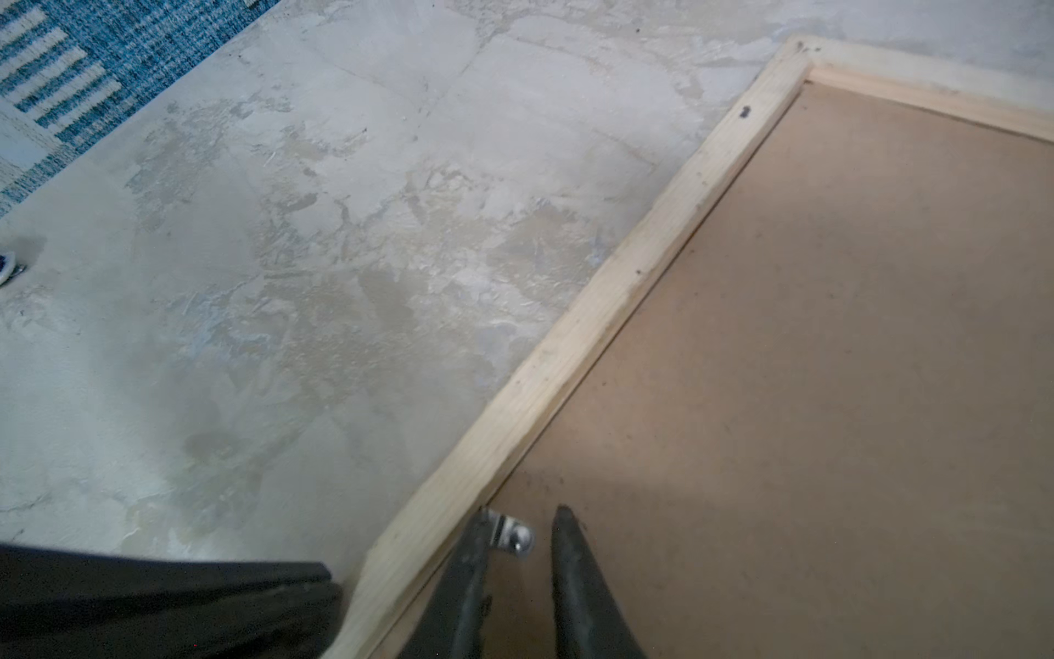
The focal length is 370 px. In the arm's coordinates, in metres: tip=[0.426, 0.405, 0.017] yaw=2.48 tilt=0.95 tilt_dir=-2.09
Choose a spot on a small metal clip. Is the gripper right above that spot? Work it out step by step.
Small metal clip: at (510, 536)
Going straight down, the gripper lands at: (526, 536)
Error right in the image ≈ -0.005 m
Error up in the image ≈ 0.000 m
Image right, in the arm's axes = (cos(yaw), sin(yaw)) = (cos(2.48), sin(2.48)) = (-0.789, 0.614)
Image up, in the arm's axes = (-sin(yaw), cos(yaw)) = (-0.614, -0.789)
Move = error right * image right + error up * image up = -0.005 * (-0.789, 0.614) + 0.000 * (-0.614, -0.789) = (0.004, -0.003) m
Goal = tip + move = (0.426, 0.405) + (0.004, -0.003) = (0.430, 0.402) m
Length of the move = sqrt(0.004^2 + (-0.003)^2) = 0.005 m
Lined up (within 0.02 m)? 0.005 < 0.02, so yes
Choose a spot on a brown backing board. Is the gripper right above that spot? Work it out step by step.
Brown backing board: at (796, 451)
Going straight down, the gripper lands at: (526, 536)
Error right in the image ≈ 0.076 m
Error up in the image ≈ 0.019 m
Image right, in the arm's axes = (cos(yaw), sin(yaw)) = (cos(2.48), sin(2.48)) = (-0.789, 0.614)
Image up, in the arm's axes = (-sin(yaw), cos(yaw)) = (-0.614, -0.789)
Move = error right * image right + error up * image up = 0.076 * (-0.789, 0.614) + 0.019 * (-0.614, -0.789) = (-0.072, 0.032) m
Goal = tip + move = (0.426, 0.405) + (-0.072, 0.032) = (0.354, 0.437) m
Length of the move = sqrt((-0.072)^2 + 0.032^2) = 0.079 m
Lined up (within 0.02 m)? 0.079 >= 0.02, so no
